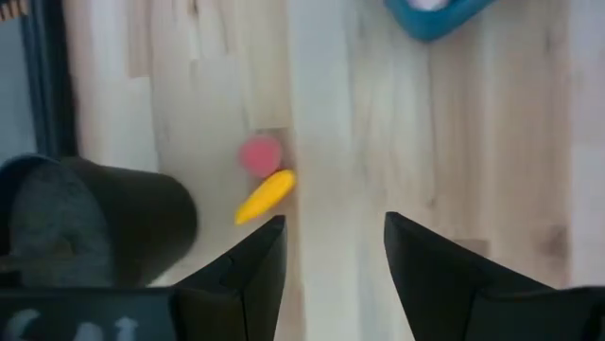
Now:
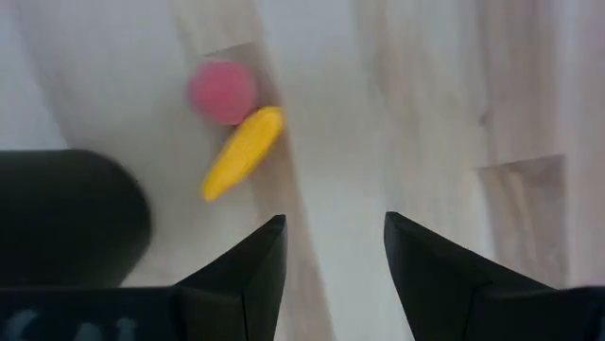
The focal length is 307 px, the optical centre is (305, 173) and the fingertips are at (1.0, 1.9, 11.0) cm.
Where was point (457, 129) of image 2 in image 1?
[412, 207]
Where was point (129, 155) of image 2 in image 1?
[194, 185]
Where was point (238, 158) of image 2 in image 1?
[261, 199]
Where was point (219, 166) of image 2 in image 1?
[248, 202]
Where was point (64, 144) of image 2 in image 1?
[156, 170]
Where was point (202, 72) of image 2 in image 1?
[250, 142]
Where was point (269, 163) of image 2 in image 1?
[281, 206]
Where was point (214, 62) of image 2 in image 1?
[259, 136]
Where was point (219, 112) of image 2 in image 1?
[255, 168]
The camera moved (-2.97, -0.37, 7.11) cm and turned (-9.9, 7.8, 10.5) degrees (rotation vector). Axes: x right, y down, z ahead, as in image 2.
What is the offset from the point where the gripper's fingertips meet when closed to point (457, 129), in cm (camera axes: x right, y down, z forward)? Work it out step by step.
In image 1: (412, 207)
Lens distortion: small
Corrected for the turn = (412, 207) rotated by (9.9, -7.8, -10.5) degrees = (367, 138)
Shift in x = 367 − 457 = -90 px
Pixels from centre = 367 − 305 = 62 px
Depth = (focal length × move right − pixels from centre × move ahead) ÷ shift = (307 × (-2.97) − 62 × 7.11) ÷ (-90) = (-911.79 − 440.82) ÷ (-90) = -1352.61 ÷ (-90) = 15.0 cm
Right of the camera = (x − centre x) × depth ÷ focal length = (457 − 305) × 15.0 ÷ 307 = 7.4 cm
Down from the camera = (y − centre y) × depth ÷ focal length = (129 − 173) × 15.0 ÷ 307 = -2.1 cm
From the fingertips = (right, down, depth) − fingertips = (7.4, -2.1, 15.0) − (1.0, 1.9, 11.0) = (6.4, -4.0, 4.0) cm
If I closed now, would that point be between the fingertips? no
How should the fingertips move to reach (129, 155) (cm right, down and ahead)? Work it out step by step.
In image 1: (194, 185)
Lens distortion: small
Corrected for the turn = (194, 185) rotated by (9.9, -7.8, -10.5) degrees = (143, 156)
Shift in x = 143 − 129 = 14 px
Pixels from centre = 143 − 305 = -162 px
Depth = (focal length × move right − pixels from centre × move ahead) ÷ shift = (307 × (-2.97) − (-162) × 7.11) ÷ 14 = (-911.79 − (-1151.82)) ÷ 14 = 240.03 ÷ 14 = 17.1 cm
Right of the camera = (x − centre x) × depth ÷ focal length = (129 − 305) × 17.1 ÷ 307 = -9.8 cm
Down from the camera = (y − centre y) × depth ÷ focal length = (155 − 173) × 17.1 ÷ 307 = -1.0 cm
From the fingertips = (right, down, depth) − fingertips = (-9.8, -1.0, 17.1) − (1.0, 1.9, 11.0) = (-10.8, -2.9, 6.1) cm
If I closed now, would that point be between the fingertips? no
